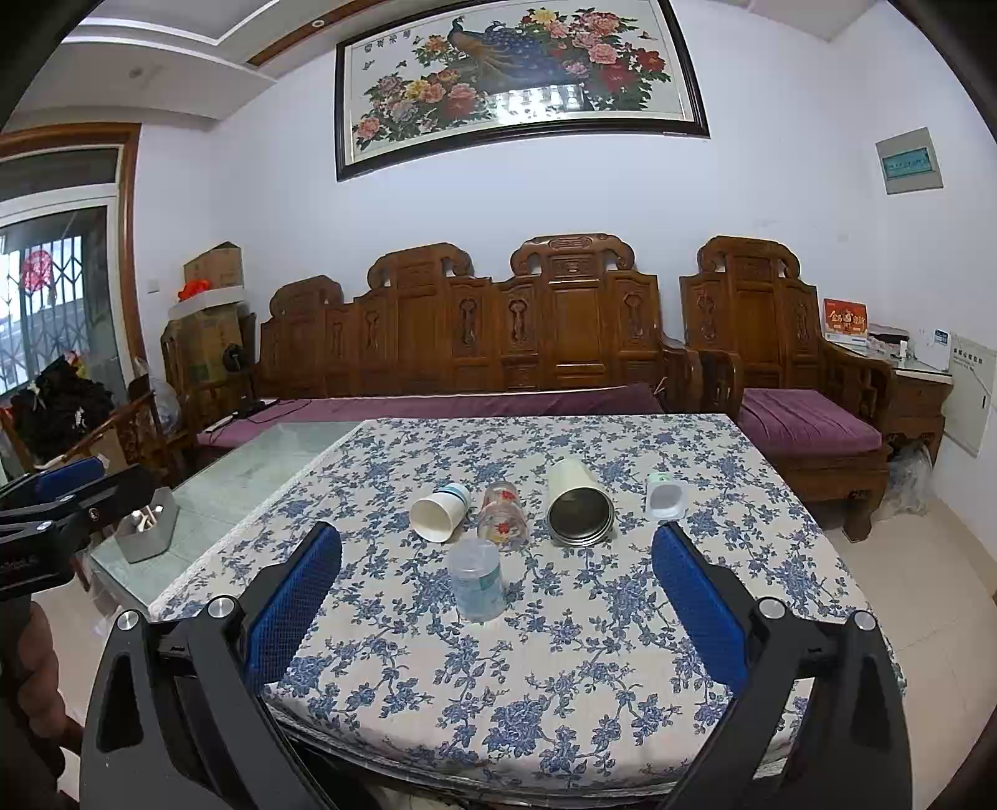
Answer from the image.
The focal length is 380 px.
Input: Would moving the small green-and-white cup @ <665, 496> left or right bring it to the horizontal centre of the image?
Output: left
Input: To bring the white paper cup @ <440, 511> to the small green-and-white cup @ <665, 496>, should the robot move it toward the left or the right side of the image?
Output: right
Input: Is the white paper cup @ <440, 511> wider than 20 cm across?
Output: nope
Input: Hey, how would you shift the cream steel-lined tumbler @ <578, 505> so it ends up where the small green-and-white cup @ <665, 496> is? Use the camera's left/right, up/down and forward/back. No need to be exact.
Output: 13 cm to the right, then 1 cm up, then 0 cm back
